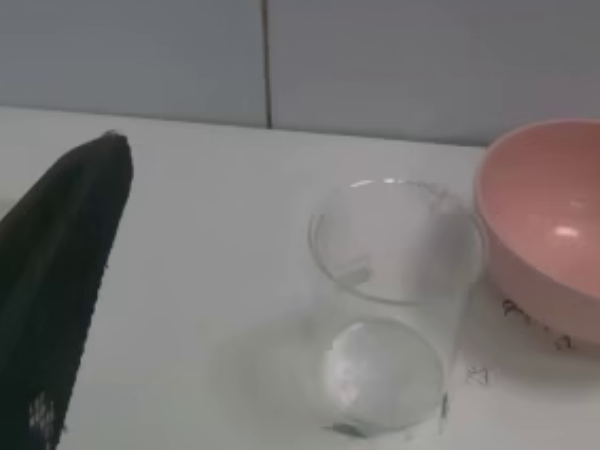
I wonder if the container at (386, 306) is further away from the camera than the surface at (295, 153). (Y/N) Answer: N
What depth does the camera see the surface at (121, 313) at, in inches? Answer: 15.9 in
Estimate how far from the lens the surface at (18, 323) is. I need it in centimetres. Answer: 8.3 cm
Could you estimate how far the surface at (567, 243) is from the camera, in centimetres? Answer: 42.2 cm
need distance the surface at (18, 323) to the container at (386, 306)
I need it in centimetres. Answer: 24.8 cm
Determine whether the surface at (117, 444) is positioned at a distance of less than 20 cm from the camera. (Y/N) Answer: N
